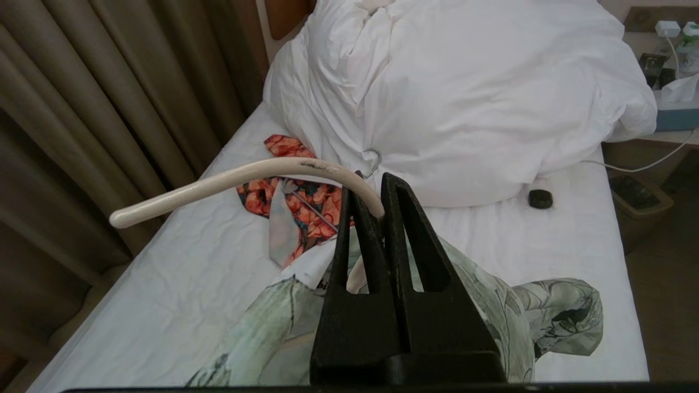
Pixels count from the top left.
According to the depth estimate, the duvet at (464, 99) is 0.810 m from the camera.
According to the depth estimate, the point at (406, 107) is 0.847 m from the camera.
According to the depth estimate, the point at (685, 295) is 1.279 m from the camera.
